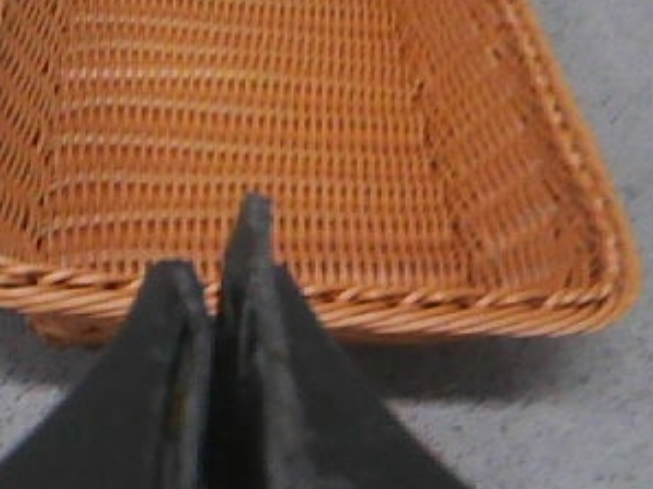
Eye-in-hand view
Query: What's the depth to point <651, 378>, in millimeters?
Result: 444
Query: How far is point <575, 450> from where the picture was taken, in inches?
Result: 16.3
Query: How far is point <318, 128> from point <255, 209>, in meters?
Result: 0.352
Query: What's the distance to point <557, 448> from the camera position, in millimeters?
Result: 414
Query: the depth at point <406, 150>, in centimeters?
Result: 48.5
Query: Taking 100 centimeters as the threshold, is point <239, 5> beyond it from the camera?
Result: No.
